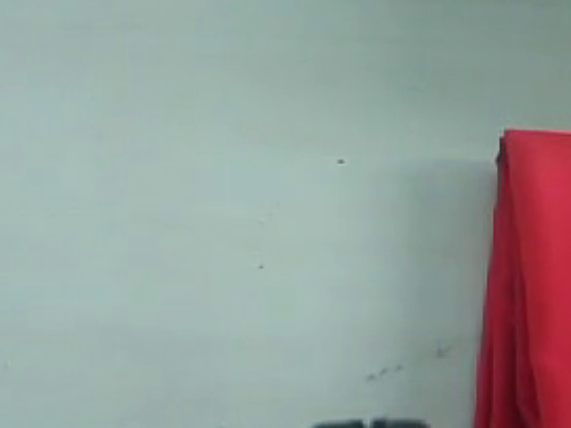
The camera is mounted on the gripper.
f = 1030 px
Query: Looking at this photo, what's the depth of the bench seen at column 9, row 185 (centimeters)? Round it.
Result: 46 cm
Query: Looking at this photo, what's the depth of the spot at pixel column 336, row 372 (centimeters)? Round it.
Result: 37 cm
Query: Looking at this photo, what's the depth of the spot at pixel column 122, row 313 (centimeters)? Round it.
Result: 40 cm
